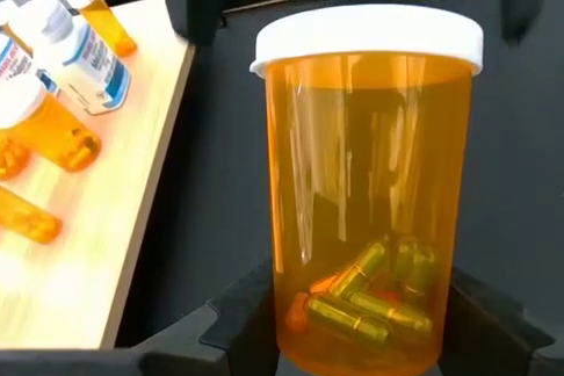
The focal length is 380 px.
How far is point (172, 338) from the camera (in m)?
0.062
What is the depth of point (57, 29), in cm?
27.2
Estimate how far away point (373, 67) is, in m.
0.064
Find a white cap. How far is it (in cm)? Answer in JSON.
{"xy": [13, 100], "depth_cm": 25.5}
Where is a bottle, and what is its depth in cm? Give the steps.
Position in the image: (87, 70)
Endpoints: (51, 73), (96, 33)
Size in the image = sqrt((96 - 51)^2 + (73 - 33)^2) = 60 px
Real size: about 4.9 cm
Depth = focal length * real size / size in the image = 380 * 4.9 / 60 = 31.0 cm
